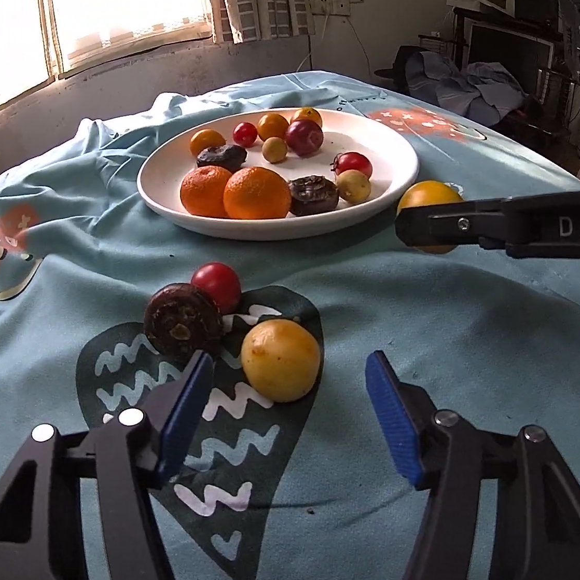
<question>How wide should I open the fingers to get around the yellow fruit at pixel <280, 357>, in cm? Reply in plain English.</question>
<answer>The yellow fruit at pixel <280, 357> has a width of 3.5 centimeters.</answer>
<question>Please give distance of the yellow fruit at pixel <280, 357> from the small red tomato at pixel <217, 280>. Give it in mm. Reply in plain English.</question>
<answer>Measured point to point, the yellow fruit at pixel <280, 357> and the small red tomato at pixel <217, 280> are 63 millimeters apart.</answer>
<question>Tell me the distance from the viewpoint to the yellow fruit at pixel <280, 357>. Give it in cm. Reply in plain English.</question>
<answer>The yellow fruit at pixel <280, 357> lies at roughly 12.9 centimeters from the camera.</answer>
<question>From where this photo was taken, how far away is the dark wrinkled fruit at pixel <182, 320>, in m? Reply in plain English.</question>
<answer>From the viewpoint of this photo, the dark wrinkled fruit at pixel <182, 320> is 0.147 meters away.</answer>
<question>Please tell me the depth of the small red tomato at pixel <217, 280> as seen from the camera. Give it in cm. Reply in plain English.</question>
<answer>The small red tomato at pixel <217, 280> is at a depth of 17.1 centimeters.</answer>
